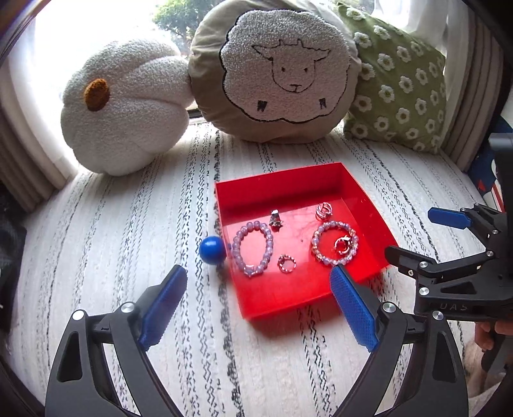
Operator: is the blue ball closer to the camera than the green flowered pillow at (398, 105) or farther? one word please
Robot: Closer.
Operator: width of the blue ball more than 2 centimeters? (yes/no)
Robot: Yes.
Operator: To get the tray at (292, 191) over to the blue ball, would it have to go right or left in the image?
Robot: Left.
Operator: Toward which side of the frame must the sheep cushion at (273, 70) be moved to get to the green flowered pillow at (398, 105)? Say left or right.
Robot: Right.
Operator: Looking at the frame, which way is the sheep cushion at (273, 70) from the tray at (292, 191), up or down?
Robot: Up.
